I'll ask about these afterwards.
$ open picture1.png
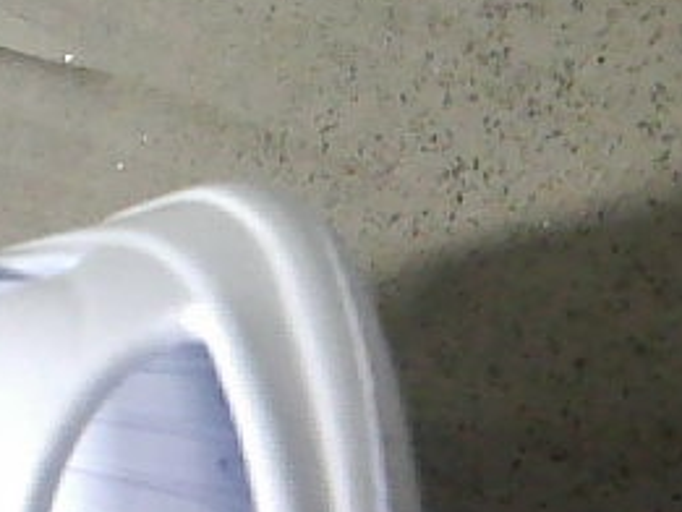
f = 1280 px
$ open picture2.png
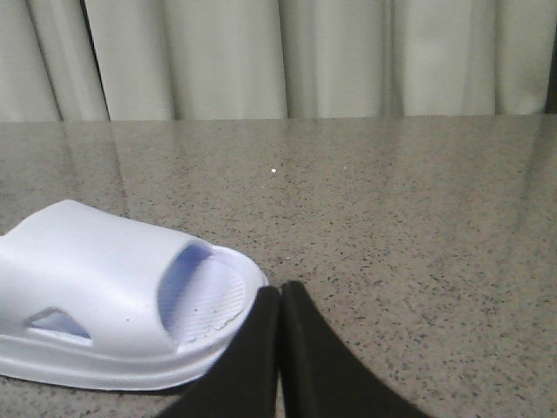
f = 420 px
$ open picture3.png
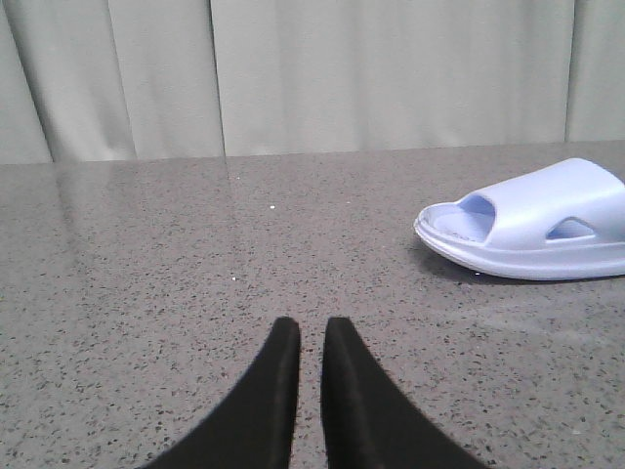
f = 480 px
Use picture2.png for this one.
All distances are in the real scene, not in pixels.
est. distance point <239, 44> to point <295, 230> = 0.358 m
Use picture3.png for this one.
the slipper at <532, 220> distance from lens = 0.303 m
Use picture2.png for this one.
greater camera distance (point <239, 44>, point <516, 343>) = point <239, 44>
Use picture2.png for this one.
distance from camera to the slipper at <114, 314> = 0.185 m
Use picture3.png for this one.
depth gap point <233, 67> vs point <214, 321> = 0.304 m
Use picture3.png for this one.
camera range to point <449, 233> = 0.333 m
